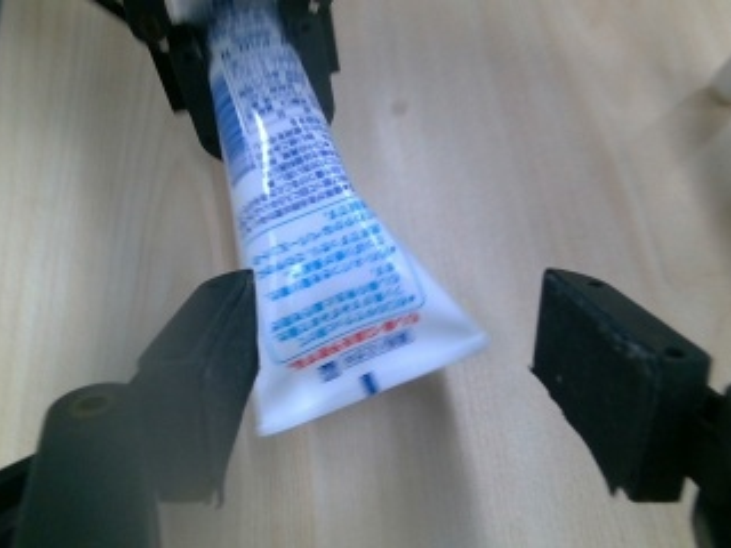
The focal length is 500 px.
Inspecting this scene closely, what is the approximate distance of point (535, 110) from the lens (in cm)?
19.1

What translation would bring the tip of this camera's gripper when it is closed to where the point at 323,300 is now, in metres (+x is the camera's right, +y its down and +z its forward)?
(-0.016, 0.000, 0.008)

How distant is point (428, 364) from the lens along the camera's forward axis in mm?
127

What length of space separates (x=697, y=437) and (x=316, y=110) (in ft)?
0.36

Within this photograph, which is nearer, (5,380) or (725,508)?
(725,508)

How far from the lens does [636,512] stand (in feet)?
0.47

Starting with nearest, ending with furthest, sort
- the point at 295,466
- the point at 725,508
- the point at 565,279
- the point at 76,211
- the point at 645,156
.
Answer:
the point at 725,508 < the point at 565,279 < the point at 295,466 < the point at 76,211 < the point at 645,156

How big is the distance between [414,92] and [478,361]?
105mm

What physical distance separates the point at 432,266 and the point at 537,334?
6.8 cm

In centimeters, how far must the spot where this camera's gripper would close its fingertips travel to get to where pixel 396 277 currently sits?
1.3

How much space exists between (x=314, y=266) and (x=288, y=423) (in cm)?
3.9

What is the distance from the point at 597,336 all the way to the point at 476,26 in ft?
0.55

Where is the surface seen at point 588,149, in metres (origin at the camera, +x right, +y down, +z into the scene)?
(0.083, -0.046, 0.186)

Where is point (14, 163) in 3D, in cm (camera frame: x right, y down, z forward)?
(-12.1, -3.8, 16.7)

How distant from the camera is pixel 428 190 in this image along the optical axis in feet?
0.58

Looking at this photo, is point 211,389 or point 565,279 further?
point 565,279

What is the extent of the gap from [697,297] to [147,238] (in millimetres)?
184

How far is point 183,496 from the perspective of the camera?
0.07 metres

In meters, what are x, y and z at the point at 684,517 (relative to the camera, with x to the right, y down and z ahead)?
(0.090, 0.069, 0.142)

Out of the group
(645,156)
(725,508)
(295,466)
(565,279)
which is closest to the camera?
(725,508)

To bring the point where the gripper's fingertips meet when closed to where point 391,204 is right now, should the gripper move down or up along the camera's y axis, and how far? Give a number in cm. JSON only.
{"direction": "up", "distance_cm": 3.1}

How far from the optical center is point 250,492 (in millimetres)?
139

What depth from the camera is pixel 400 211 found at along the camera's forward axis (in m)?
0.17

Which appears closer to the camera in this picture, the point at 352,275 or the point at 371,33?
the point at 352,275

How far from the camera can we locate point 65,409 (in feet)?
0.20

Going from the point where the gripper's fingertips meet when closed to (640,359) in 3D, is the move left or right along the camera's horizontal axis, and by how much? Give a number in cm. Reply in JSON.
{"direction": "right", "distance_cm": 3.2}

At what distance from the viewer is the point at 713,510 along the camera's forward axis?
6.4 centimetres
